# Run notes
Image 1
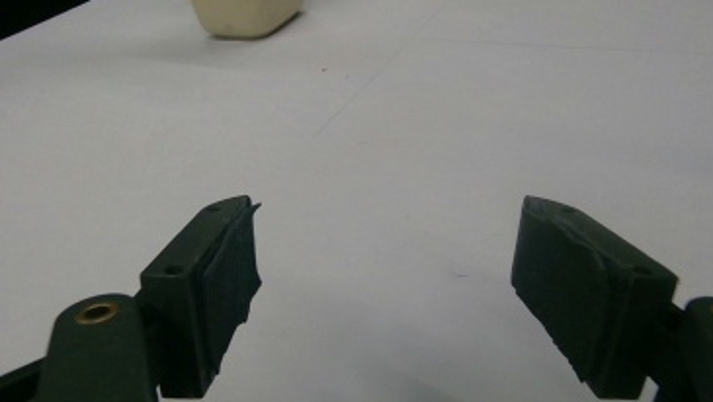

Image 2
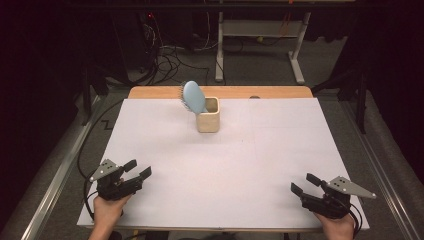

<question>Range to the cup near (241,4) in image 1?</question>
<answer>About 34.5 cm</answer>
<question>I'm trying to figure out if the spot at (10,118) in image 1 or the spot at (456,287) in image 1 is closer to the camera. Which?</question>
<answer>The spot at (456,287) in image 1</answer>
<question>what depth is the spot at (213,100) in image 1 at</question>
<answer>About 29.5 cm</answer>
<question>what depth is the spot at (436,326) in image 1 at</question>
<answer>About 14.3 cm</answer>
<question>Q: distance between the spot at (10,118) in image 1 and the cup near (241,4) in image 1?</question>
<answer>About 20.2 cm</answer>
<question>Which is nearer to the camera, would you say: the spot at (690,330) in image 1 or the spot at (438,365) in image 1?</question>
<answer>The spot at (690,330) in image 1</answer>
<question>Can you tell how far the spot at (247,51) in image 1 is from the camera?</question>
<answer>About 35.1 cm</answer>
